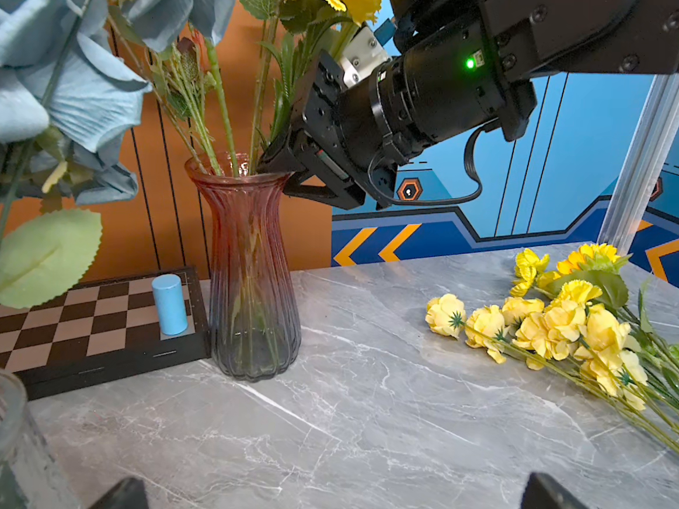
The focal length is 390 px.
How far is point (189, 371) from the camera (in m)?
0.445
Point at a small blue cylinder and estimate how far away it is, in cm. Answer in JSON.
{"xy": [169, 284], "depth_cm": 41.8}
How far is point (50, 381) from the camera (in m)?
0.398
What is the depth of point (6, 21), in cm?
12.4
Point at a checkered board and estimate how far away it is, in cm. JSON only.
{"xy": [90, 337], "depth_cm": 43.0}
